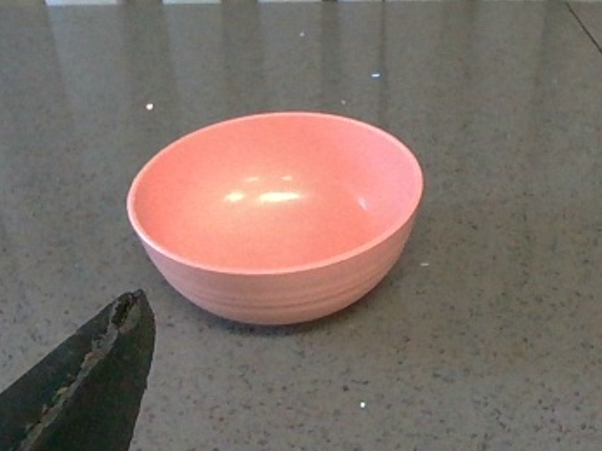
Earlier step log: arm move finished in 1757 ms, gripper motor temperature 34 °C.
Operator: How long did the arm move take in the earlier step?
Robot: The arm move took 1757 ms.
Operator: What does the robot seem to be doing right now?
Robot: It seems to be approaching the item in front of it, perhaps to pick it up, though the goal isn't certain from one photo.
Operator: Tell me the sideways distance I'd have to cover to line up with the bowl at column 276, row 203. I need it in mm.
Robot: left 52 millimeters
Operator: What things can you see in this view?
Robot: A pink bowl sits on a speckled grey surface, with a dark gripper finger at the lower left.
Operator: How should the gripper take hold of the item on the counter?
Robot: Pinch it gently by the rim, with one finger inside and one outside, and keep it level while lifting.
